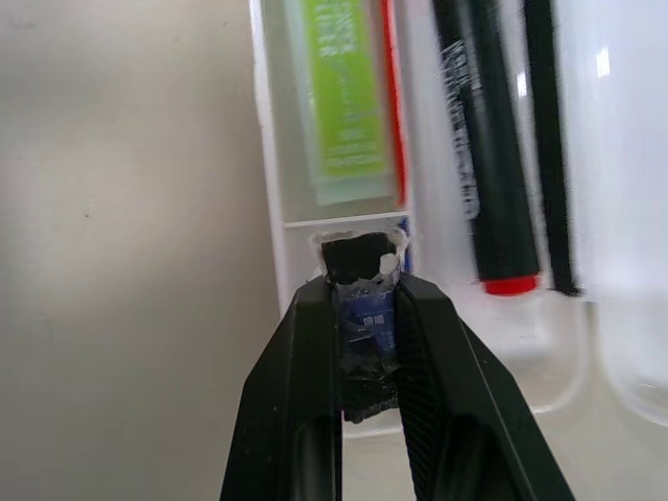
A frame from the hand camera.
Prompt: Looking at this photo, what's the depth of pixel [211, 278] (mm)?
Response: 134 mm or so.

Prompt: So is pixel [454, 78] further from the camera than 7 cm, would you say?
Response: Yes.

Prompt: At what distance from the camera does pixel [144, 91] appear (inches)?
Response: Estimated at 5.1 in.

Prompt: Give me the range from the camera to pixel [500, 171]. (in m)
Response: It's 0.121 m away.

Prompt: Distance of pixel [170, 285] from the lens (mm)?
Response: Maybe 133 mm.

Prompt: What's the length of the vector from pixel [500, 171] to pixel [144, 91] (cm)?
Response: Looks like 11.3 cm.

